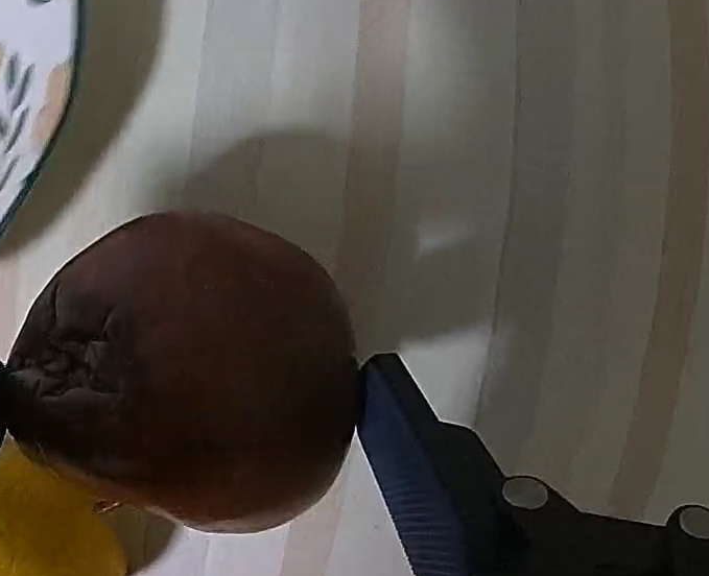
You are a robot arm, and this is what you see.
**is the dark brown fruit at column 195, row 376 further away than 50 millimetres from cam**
Yes

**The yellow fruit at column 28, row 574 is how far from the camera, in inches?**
4.7 inches or so.

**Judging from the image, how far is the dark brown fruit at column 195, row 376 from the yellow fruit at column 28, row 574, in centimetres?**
About 7.2 centimetres apart.

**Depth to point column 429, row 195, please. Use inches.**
Looks like 6.1 inches.

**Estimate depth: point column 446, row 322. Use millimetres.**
I'd estimate 158 millimetres.

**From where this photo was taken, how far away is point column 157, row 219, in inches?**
It's about 4.3 inches away.

